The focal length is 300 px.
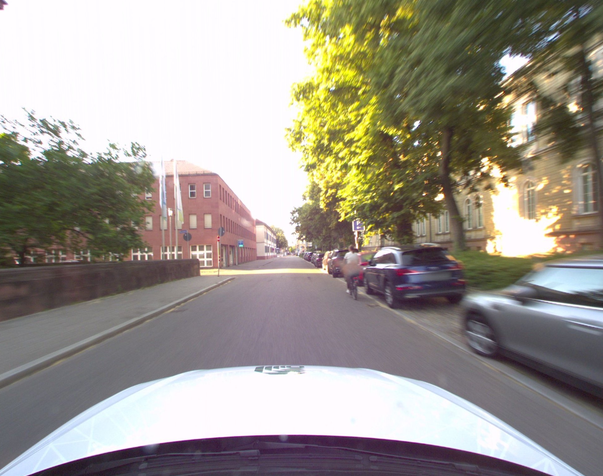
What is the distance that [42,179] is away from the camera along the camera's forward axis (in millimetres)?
9621

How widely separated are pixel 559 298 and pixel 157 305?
9.15 metres

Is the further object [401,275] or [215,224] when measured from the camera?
[215,224]

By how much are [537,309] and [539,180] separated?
2682 cm

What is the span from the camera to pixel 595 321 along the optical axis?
117 inches

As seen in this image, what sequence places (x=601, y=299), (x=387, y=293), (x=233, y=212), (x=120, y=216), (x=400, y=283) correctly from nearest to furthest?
1. (x=601, y=299)
2. (x=400, y=283)
3. (x=387, y=293)
4. (x=120, y=216)
5. (x=233, y=212)

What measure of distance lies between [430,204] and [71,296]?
16.5m

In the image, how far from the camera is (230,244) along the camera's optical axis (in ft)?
114

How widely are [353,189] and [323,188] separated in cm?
958

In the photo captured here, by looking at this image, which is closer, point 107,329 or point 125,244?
point 107,329

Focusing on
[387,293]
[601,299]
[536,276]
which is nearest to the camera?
[601,299]

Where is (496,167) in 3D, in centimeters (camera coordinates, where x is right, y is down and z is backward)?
(852, -305, -1441)

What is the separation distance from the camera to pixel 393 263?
8.22 m

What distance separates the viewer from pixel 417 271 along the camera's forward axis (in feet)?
25.5

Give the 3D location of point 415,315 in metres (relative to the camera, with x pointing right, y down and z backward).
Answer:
(2.64, 1.81, -7.34)

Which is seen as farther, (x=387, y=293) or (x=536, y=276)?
(x=387, y=293)

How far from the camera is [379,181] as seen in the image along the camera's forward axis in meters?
18.8

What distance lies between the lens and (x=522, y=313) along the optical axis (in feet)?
12.3

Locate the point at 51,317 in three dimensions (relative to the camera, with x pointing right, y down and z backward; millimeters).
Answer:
(-6077, 1886, -6787)

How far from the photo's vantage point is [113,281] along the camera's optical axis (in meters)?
10.4

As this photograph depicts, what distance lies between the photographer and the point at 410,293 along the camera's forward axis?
25.3ft

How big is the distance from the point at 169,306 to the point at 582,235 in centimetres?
2558

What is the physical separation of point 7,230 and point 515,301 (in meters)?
12.8
